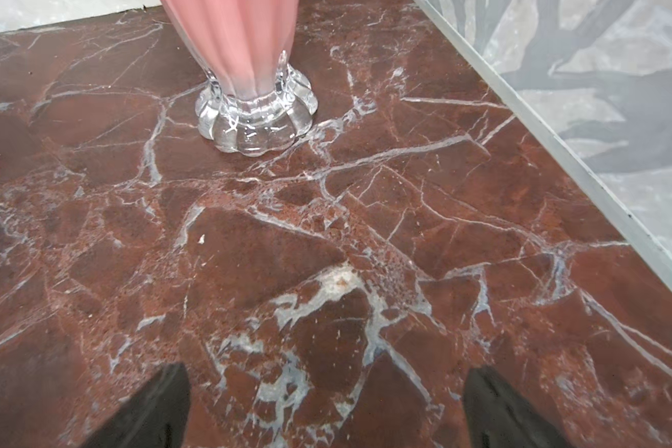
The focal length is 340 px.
the vase at <256, 118> distance along gripper axis:
171 millimeters.
the vase at <256, 118> lateral offset from jaws:
49 millimeters left.
Tool tip up/down in camera frame to the vase at <256, 118>:
Up.
